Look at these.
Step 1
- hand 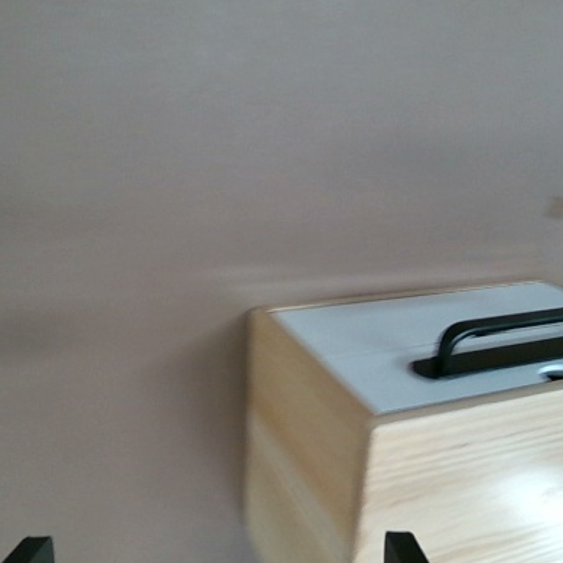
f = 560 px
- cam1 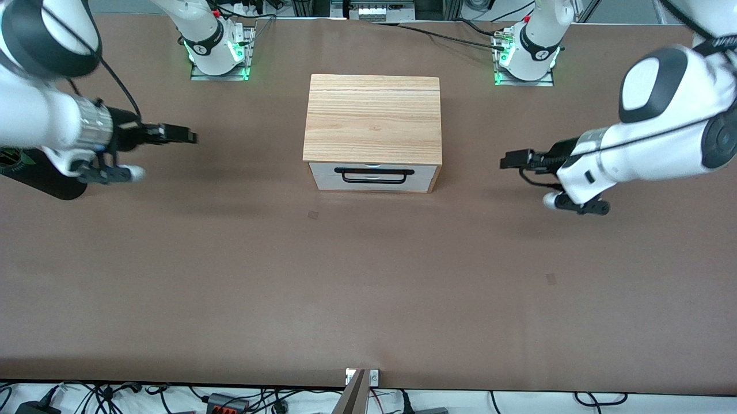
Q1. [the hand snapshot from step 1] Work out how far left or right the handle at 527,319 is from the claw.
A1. 21.1 cm right

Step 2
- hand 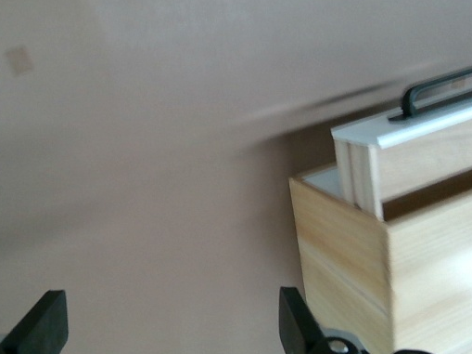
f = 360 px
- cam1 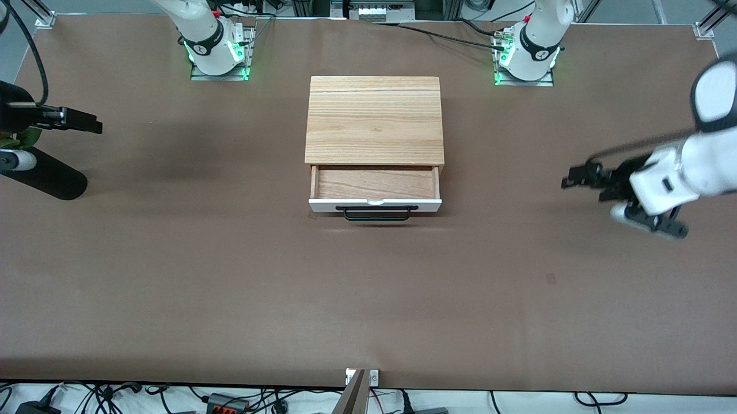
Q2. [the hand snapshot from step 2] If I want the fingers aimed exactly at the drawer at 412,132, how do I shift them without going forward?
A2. 23.5 cm right and 7.2 cm up

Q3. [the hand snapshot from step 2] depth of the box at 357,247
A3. around 44.2 cm

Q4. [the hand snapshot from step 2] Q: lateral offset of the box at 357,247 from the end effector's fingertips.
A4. 20.7 cm right

